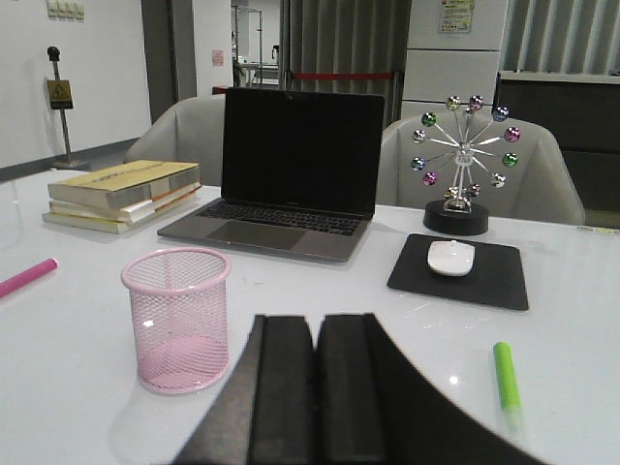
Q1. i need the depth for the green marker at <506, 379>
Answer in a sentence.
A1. The distance from the camera to the green marker at <506, 379> is 0.410 m.

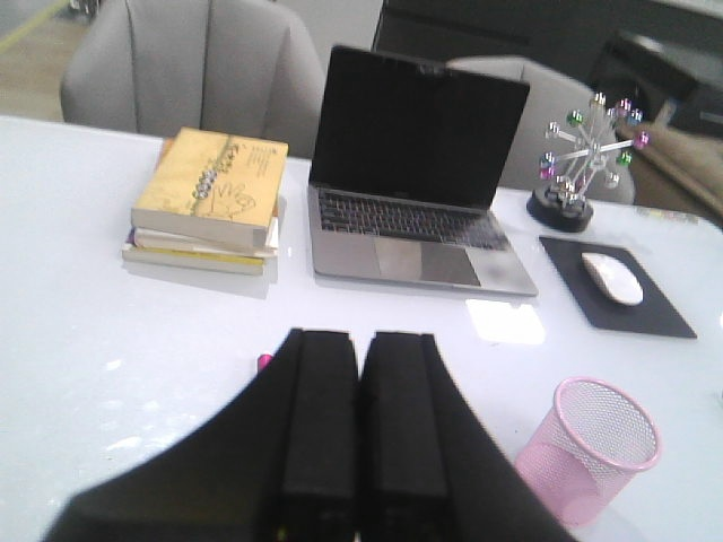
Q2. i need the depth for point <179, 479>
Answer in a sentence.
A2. The distance from the camera to point <179, 479> is 0.067 m.

